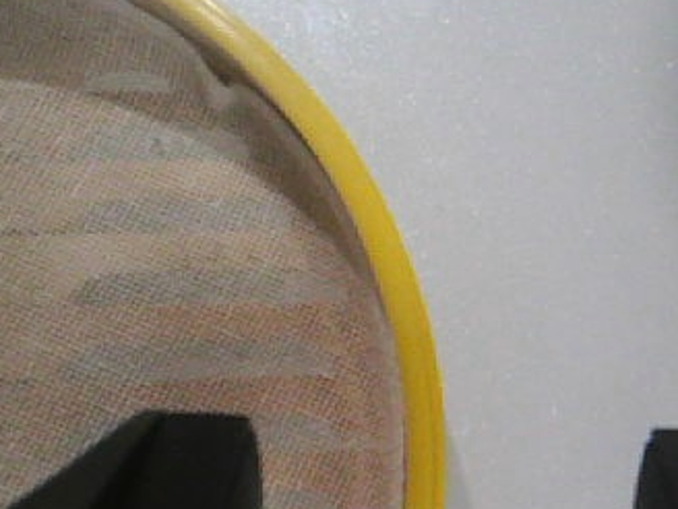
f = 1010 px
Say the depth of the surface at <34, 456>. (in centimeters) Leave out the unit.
22.8
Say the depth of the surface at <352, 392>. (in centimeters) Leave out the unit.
21.7
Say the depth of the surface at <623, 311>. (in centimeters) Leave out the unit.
24.4
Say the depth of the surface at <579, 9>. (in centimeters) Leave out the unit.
25.8
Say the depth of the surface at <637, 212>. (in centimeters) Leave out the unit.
24.8
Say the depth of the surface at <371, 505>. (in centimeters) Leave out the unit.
21.1
